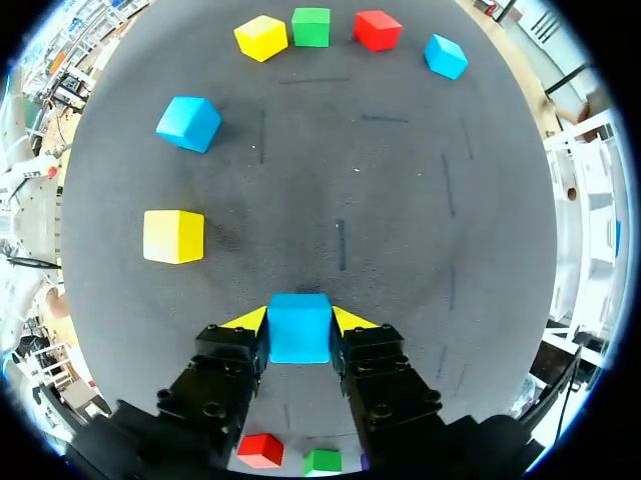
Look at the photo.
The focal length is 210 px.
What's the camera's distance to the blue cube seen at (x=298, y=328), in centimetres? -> about 8.8 centimetres
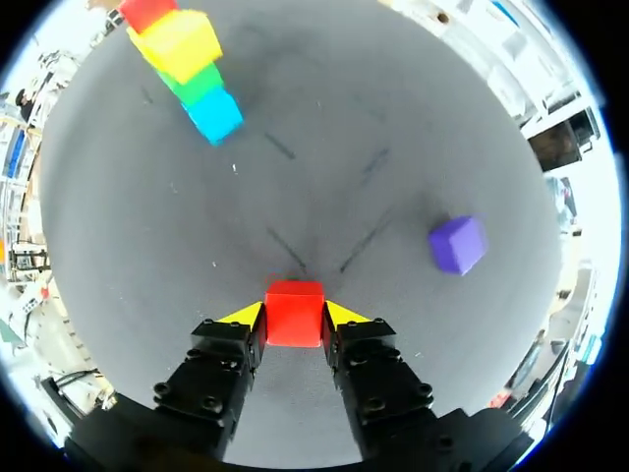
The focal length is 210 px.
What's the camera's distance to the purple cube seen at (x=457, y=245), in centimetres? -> about 10.3 centimetres
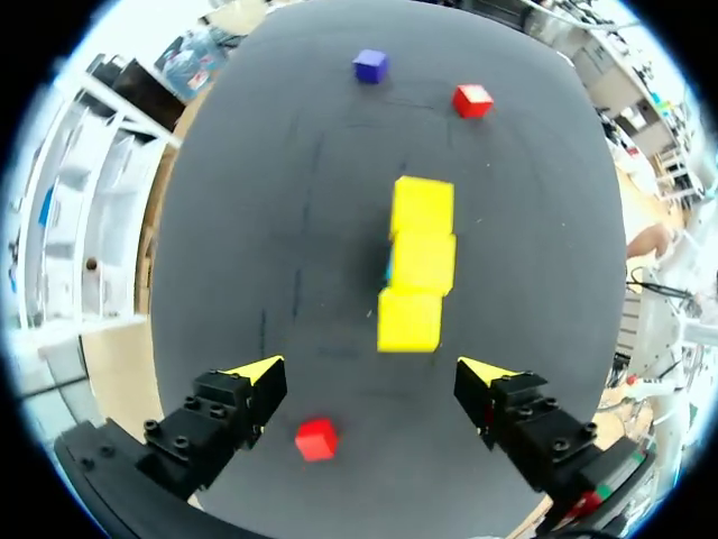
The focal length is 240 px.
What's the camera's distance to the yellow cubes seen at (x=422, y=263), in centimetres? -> about 11.7 centimetres
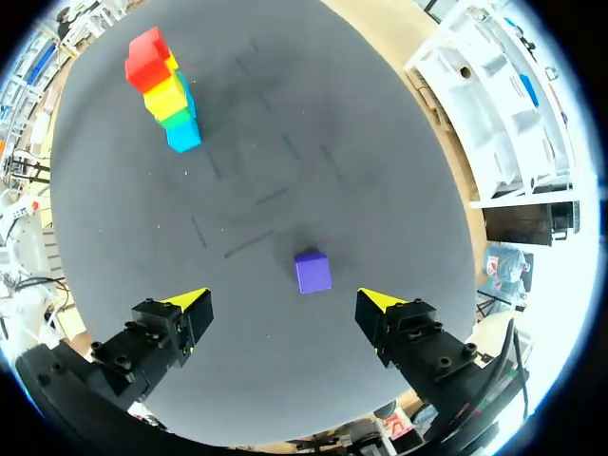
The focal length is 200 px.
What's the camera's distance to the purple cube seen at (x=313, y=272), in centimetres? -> about 17.6 centimetres
